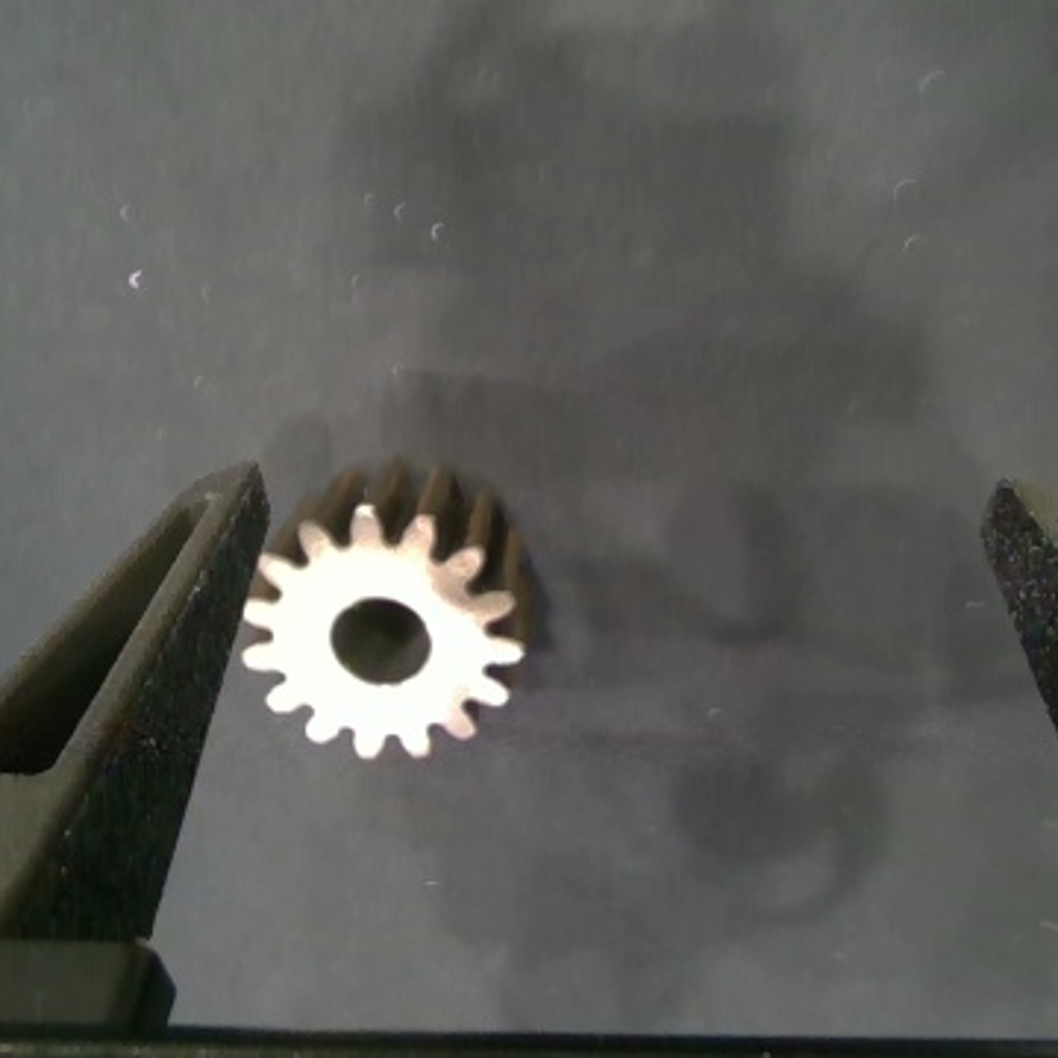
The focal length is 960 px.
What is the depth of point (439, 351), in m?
0.155
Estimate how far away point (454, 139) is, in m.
0.144
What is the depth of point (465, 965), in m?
0.202
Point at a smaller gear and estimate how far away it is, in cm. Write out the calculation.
Location: (386, 606)
Edge pixels: (372, 757), (401, 465)
Size in the image = sqrt((401 - 372)^2 + (757 - 465)^2) = 293 px
Real size ≈ 4.8 cm
Distance = focal length * real size / size in the image = 960 * 4.8 / 293 = 15.7 cm
